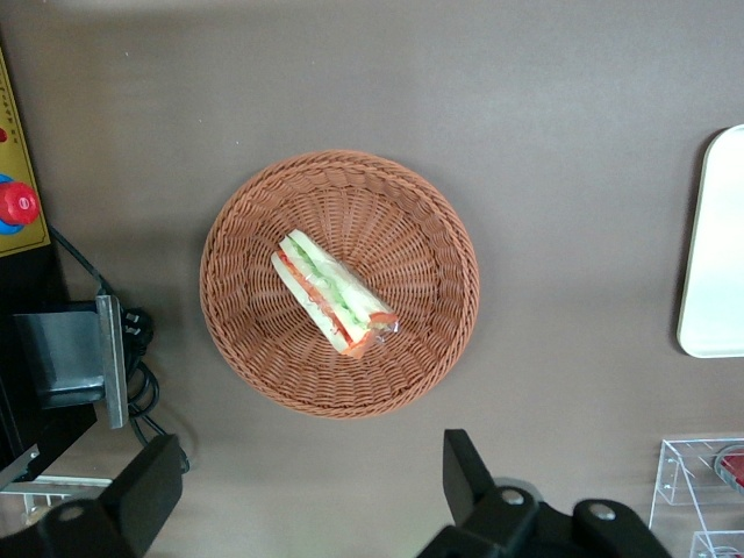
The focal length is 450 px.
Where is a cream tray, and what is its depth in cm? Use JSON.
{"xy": [715, 245], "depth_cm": 50.6}
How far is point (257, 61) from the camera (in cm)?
46.3
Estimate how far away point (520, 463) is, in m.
0.593
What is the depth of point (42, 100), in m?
0.476
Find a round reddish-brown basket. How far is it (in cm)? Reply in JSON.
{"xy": [431, 245], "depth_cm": 50.1}
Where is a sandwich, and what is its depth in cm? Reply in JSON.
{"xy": [334, 292], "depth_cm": 43.3}
